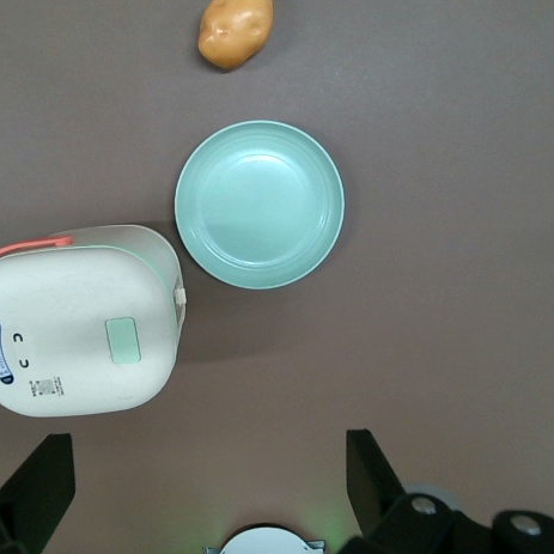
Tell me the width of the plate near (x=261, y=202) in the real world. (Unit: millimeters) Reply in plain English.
The real-world width of the plate near (x=261, y=202) is close to 203 millimeters.
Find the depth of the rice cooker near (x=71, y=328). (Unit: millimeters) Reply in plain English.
From the viewpoint of this photo, the rice cooker near (x=71, y=328) is 412 millimeters away.
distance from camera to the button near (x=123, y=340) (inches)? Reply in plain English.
The z-distance from the camera to the button near (x=123, y=340) is 16.4 inches.
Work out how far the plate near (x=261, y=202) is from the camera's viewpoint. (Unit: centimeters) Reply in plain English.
The plate near (x=261, y=202) lies at roughly 56.5 centimeters from the camera.
